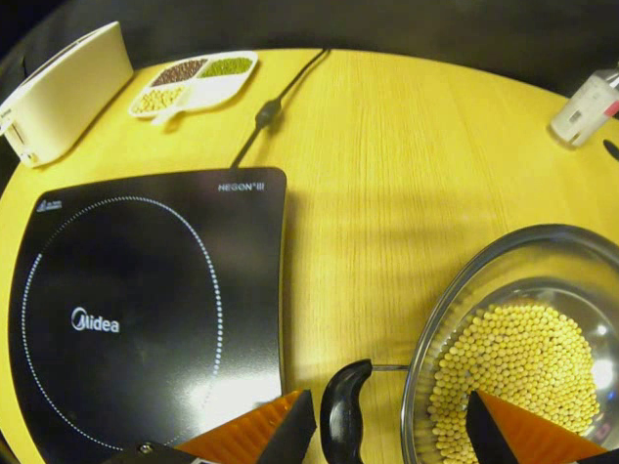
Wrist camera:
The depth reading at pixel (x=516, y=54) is 0.325 metres.
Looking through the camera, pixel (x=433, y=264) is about 0.230 metres away.
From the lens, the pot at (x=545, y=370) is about 0.168 metres away.
